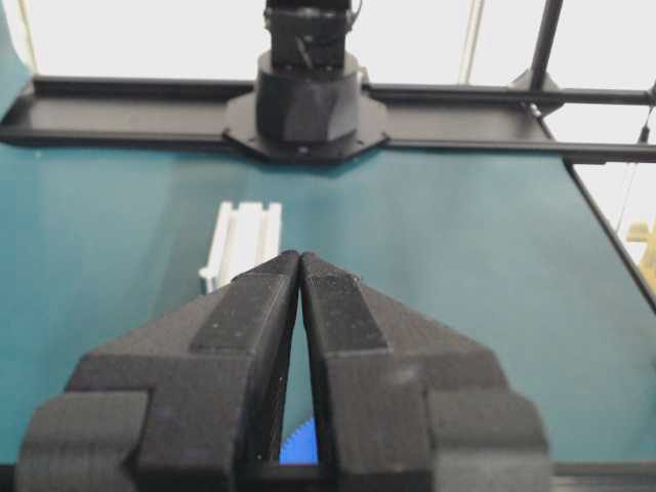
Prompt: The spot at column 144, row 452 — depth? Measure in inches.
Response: 3.1 in

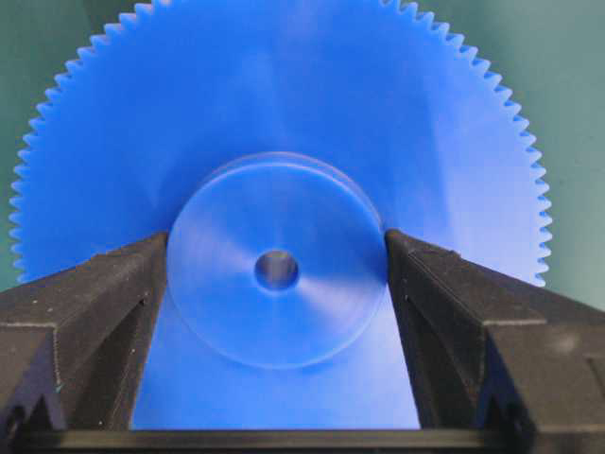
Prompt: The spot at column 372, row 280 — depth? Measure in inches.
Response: 6.5 in

